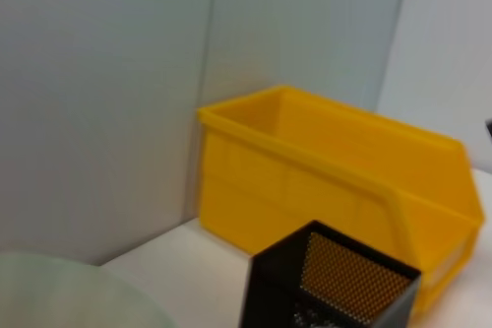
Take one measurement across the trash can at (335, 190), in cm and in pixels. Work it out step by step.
True size ≈ 24.6 cm
Opposite edges: (202, 136), (474, 247)
Size in the image = √((474 - 202)² + (247 - 136)²) = 294 px
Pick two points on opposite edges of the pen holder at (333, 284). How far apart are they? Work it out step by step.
True size ≈ 9.8 cm
Opposite edges: (249, 274), (420, 274)
Size in the image = 420 - 249 = 171 px
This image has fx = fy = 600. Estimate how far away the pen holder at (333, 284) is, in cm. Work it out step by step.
Depth = focal length × true size / size in the image = 600 × 9.8 / 171 = 34.4 cm
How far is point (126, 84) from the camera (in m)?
0.461
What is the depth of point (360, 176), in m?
0.433
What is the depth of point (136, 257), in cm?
50.9
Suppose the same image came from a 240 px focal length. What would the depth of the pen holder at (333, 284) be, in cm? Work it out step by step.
Depth = focal length × true size / size in the image = 240 × 9.8 / 171 = 13.8 cm
